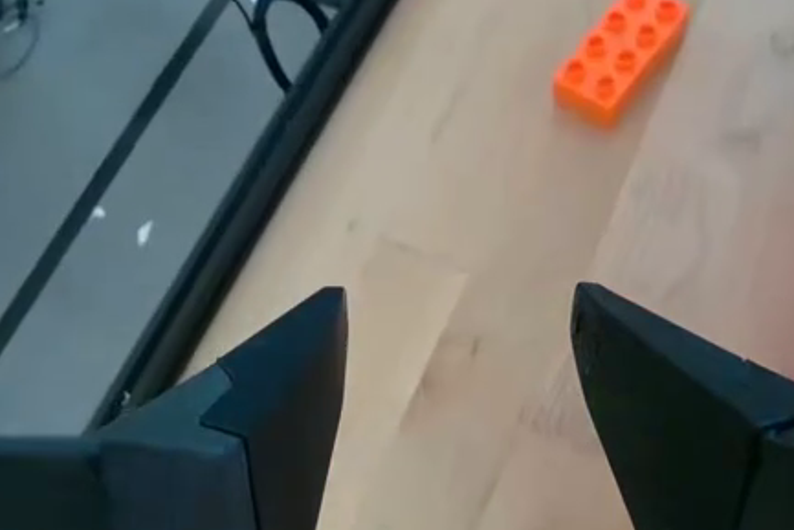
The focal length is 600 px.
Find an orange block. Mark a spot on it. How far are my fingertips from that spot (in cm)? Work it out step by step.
Where the fingertips would meet: pixel (459, 322), depth ≈ 11.0 cm
Orange block: pixel (622, 52), depth ≈ 27.4 cm
Ahead = object depth − fingertip depth = 27.4 − 11.0 = 16.4 cm
Right of the fingertips ≈ 9.1 cm
Down from the fingertips ≈ -9.6 cm
Total distance = √(ahead² + right² + down²) = √(16.4² + 9.1² + (-9.6)²) = 21.1 cm
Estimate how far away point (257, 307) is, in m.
0.297
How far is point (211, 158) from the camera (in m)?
1.425
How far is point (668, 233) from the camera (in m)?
0.254
